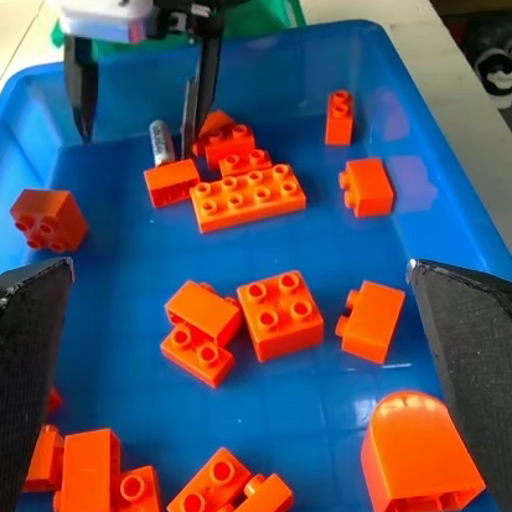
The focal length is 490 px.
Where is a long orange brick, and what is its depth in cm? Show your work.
Position in the image: (234, 201)
Endpoints: (195, 209), (299, 185)
Size in the image = √((299 − 195)² + (209 − 185)²) = 107 px
Actual size ≈ 5.8 cm
Distance = focal length × actual size ÷ size in the image = 490 × 5.8 ÷ 107 = 26.6 cm
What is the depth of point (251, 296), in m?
0.214
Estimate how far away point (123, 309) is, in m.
0.246
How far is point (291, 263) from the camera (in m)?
0.249
